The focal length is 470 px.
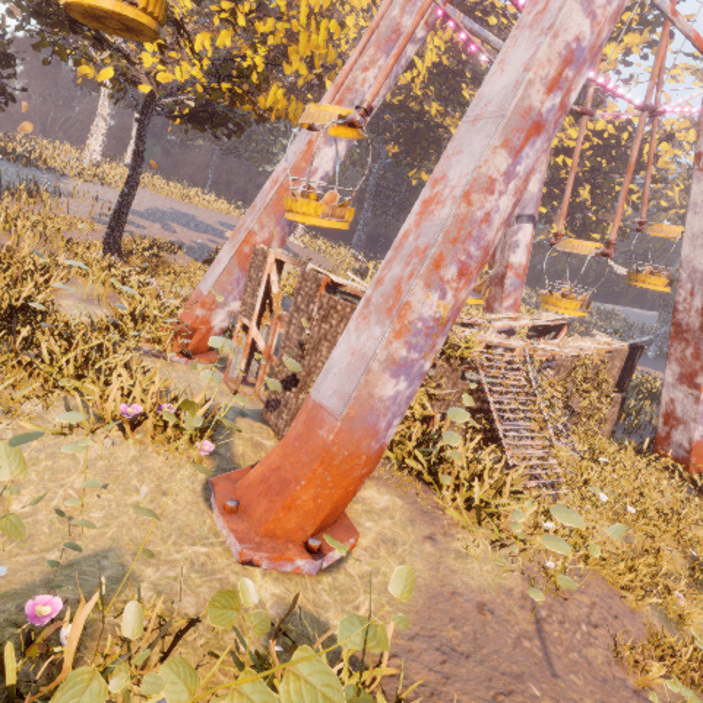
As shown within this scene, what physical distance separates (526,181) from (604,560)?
25.3 ft

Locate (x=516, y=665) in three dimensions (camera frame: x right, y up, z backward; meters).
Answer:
(2.22, -4.24, -6.88)

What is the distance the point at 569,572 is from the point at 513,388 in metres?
4.91

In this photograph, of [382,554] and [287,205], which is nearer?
[382,554]

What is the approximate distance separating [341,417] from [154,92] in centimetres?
1823

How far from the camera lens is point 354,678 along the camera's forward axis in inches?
214

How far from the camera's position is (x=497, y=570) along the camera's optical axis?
28.5 feet

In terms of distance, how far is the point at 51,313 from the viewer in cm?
1341

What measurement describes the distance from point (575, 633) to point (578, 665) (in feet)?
2.09

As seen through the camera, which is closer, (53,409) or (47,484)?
(47,484)

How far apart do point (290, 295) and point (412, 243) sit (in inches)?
708

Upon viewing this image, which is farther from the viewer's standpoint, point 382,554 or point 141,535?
point 382,554

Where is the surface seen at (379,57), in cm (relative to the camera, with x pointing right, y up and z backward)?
(81, 880, -1337)

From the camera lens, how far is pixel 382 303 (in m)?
8.16

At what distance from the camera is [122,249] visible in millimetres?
22717

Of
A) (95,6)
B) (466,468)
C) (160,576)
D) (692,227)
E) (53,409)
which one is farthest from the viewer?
(692,227)

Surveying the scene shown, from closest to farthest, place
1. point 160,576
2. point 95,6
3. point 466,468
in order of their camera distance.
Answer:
point 160,576, point 95,6, point 466,468

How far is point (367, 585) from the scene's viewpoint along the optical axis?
25.3 feet

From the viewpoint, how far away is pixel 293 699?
316cm

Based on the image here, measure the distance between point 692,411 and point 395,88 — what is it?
38.5 m

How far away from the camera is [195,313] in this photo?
46.3ft

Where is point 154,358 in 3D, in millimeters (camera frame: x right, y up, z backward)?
(-5817, -182, -13460)

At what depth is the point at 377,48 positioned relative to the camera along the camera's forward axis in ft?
43.6
